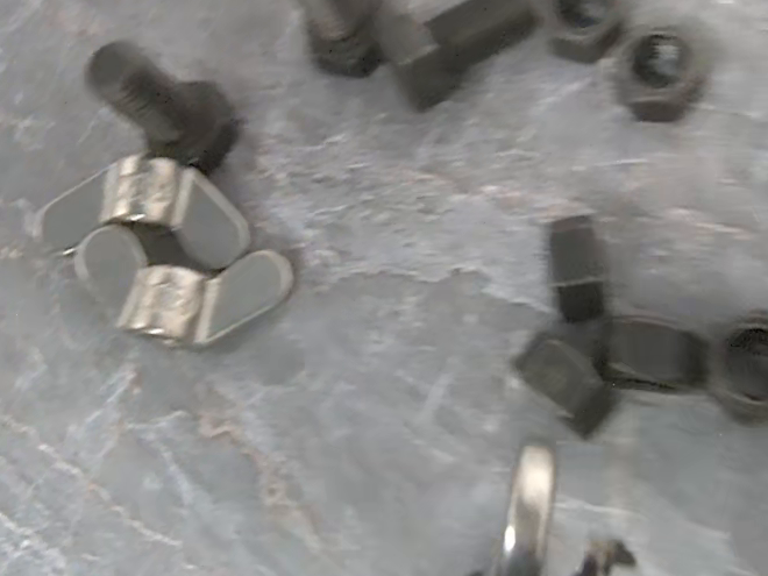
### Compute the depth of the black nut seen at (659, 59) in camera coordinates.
The depth is 20.3 cm.

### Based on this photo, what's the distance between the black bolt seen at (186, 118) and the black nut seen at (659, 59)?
12.7 cm or so.

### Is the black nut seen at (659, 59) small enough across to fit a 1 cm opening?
No

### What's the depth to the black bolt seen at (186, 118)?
The camera is 21.3 cm from the black bolt seen at (186, 118).

